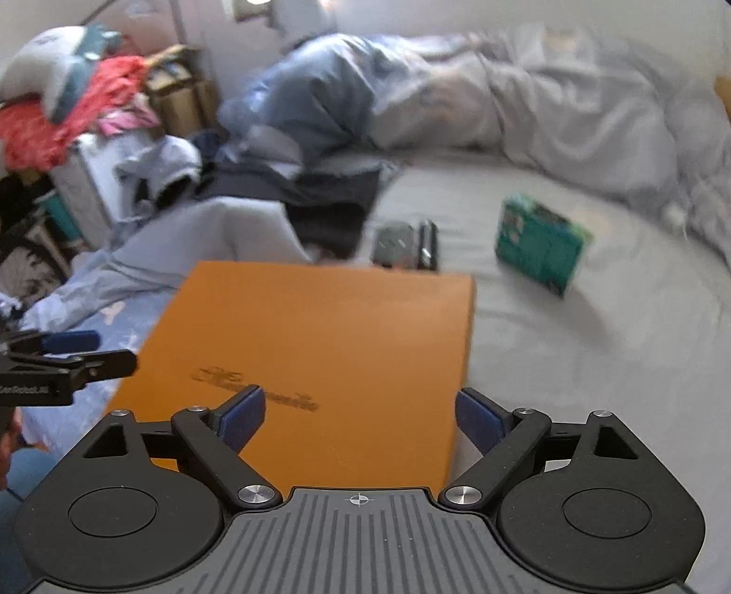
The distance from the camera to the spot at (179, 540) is 40 millimetres.
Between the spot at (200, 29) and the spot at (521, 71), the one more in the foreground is the spot at (521, 71).
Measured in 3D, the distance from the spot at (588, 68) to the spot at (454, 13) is 379 millimetres.
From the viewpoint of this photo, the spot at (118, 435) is 69 millimetres away.
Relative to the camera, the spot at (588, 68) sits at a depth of 536 millimetres.
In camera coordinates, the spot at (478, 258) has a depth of 424 millimetres.
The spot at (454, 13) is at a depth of 683 millimetres.
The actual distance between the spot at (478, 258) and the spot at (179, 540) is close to 429 millimetres.
